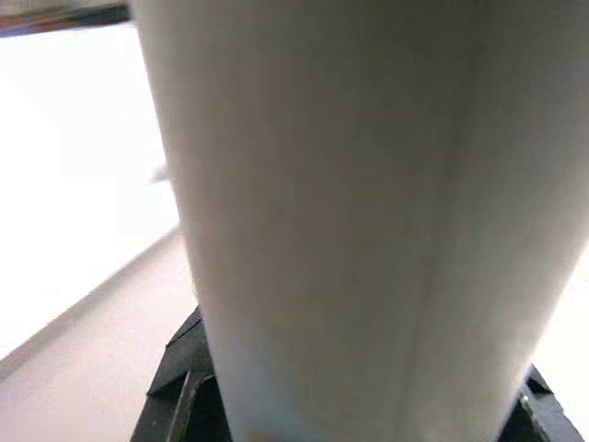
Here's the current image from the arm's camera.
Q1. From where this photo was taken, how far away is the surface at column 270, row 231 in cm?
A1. Approx. 4.6 centimeters.

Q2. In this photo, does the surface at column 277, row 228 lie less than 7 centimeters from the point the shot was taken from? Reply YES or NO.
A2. YES.

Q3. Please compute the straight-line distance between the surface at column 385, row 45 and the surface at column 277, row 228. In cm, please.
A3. Approx. 2.3 centimeters.

